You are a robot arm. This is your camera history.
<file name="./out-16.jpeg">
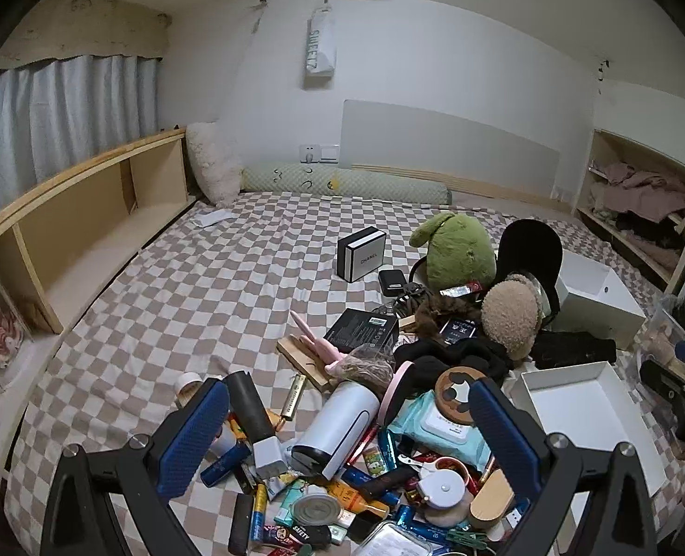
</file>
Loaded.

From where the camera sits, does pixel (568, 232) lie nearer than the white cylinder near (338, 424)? no
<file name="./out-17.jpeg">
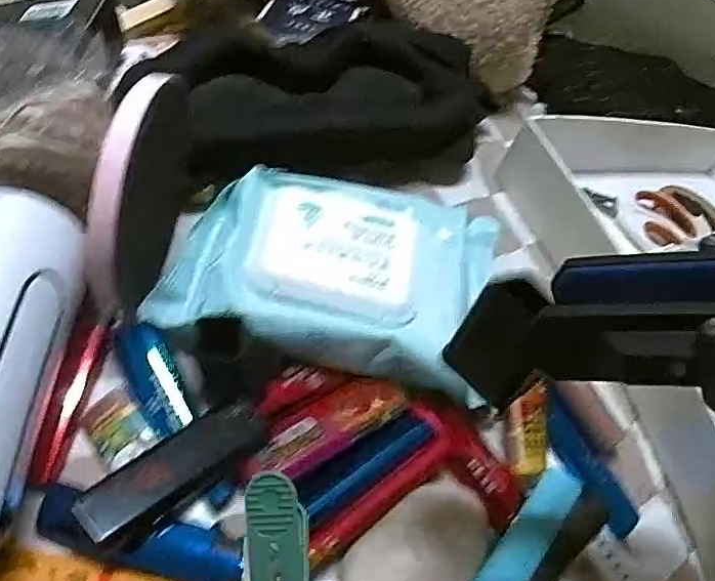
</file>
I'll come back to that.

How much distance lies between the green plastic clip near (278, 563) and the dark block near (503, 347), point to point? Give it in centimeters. 7.6
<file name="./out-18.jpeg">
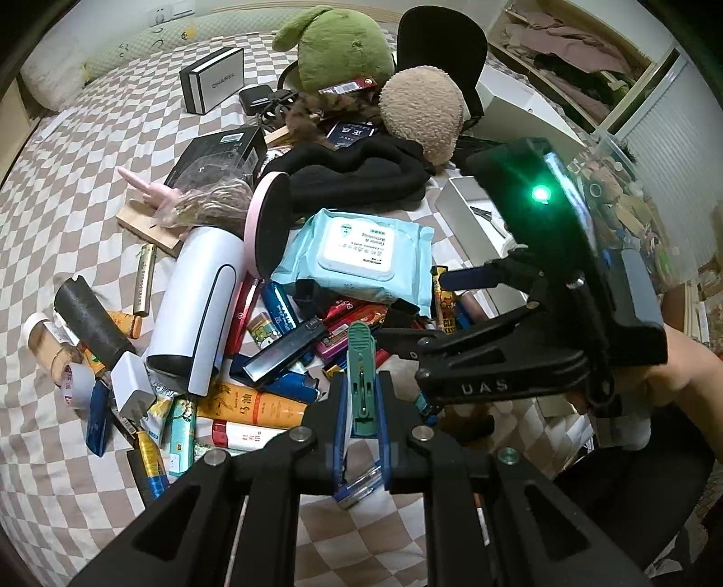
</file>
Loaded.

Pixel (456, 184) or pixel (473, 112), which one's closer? pixel (456, 184)
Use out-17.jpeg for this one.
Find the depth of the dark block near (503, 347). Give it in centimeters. 15.1
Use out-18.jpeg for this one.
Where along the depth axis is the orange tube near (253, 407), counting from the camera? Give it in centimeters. 20.1
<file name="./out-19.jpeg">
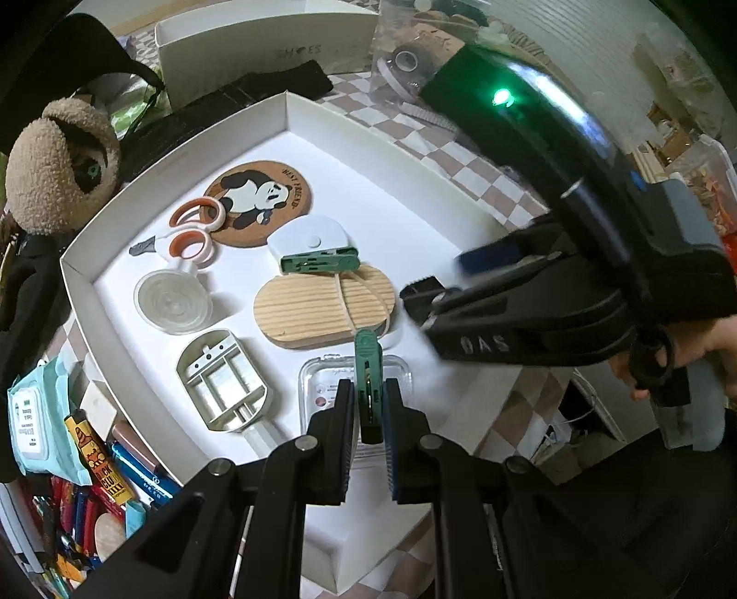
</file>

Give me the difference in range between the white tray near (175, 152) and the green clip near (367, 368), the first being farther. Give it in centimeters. 5.4
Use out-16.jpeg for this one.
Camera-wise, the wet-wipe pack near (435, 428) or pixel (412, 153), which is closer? wet-wipe pack near (435, 428)
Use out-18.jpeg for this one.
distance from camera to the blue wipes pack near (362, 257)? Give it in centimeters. 24.8
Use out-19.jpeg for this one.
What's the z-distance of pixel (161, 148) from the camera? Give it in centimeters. 19.4
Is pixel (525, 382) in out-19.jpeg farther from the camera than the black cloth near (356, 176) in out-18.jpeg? no
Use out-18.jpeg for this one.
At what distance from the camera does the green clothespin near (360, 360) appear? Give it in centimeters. 11.7
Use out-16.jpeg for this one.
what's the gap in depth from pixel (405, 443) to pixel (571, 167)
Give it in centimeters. 81.4
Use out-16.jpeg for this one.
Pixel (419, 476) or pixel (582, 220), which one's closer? pixel (419, 476)
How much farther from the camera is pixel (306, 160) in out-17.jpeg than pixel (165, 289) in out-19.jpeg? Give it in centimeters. 16.2
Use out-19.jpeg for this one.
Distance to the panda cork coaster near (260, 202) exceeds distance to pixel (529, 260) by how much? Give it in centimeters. 5.6
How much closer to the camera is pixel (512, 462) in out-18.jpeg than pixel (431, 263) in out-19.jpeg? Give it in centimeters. 16.8
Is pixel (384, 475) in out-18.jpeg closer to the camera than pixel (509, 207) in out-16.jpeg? yes
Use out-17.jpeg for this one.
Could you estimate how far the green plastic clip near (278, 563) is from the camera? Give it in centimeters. 10.7
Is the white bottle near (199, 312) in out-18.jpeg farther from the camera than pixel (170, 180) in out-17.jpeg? no
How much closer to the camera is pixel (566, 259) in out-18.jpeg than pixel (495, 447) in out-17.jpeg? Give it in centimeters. 19.4
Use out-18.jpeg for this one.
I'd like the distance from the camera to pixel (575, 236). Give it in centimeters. 7.1
